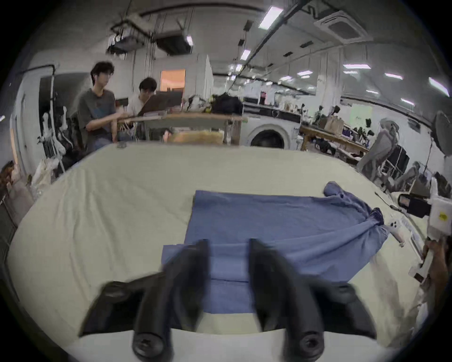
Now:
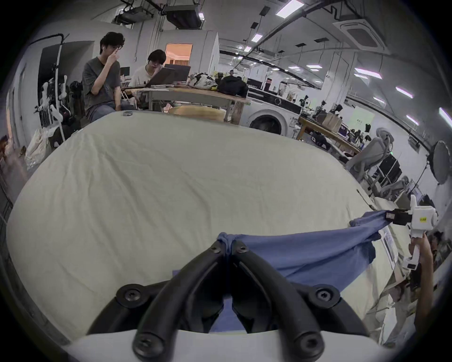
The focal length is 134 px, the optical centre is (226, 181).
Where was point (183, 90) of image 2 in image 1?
[176, 116]
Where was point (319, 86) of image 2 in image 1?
[313, 92]
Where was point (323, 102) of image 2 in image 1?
[320, 107]
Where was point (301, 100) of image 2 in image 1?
[298, 110]
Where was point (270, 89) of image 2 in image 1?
[266, 103]
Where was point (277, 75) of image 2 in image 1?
[271, 89]
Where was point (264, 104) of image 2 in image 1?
[262, 119]
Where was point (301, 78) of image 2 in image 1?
[295, 88]
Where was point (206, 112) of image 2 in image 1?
[205, 136]
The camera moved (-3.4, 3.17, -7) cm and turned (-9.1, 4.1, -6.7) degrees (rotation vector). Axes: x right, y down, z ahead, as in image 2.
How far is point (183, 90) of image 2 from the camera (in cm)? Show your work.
Same point in image 1: (176, 116)
Lens distortion: too large to triangulate
Depth by eye ~ 78.8 cm
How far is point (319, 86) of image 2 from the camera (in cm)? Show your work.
Same point in image 1: (313, 92)
Lens distortion: too large to triangulate
Depth by eye ~ 480.5 cm
